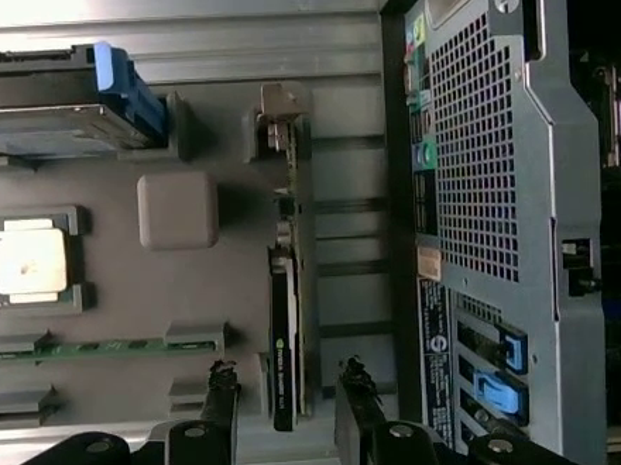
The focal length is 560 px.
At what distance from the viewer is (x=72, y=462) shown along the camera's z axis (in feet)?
0.29

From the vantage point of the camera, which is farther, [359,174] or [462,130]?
[359,174]

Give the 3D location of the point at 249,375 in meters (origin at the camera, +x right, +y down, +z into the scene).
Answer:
(-0.039, 0.090, 0.348)

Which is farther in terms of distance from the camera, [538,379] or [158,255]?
[158,255]

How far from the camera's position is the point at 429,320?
35.0cm

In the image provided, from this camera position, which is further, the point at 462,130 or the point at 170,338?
the point at 170,338

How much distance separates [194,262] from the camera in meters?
0.34

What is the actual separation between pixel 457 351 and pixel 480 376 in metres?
0.10

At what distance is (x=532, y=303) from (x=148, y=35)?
0.27 meters

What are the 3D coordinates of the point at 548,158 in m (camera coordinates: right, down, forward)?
(0.080, -0.025, 0.195)

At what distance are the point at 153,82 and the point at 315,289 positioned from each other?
0.17 metres

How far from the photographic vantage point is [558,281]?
0.20m

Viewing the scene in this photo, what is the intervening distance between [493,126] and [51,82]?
17.3 cm

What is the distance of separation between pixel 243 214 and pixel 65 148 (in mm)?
113

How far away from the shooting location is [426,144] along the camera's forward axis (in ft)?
1.03

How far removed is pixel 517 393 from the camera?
0.22 metres

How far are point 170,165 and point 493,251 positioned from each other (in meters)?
0.19

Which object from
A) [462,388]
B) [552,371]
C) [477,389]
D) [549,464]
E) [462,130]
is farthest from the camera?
[462,388]

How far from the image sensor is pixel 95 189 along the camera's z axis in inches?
13.02

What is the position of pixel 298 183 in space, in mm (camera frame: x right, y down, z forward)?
(-6, -24, 278)

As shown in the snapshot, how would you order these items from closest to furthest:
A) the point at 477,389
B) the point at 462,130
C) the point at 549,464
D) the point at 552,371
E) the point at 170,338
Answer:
the point at 549,464 < the point at 552,371 < the point at 477,389 < the point at 462,130 < the point at 170,338

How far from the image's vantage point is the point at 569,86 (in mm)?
205

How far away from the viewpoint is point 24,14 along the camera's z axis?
0.33 m
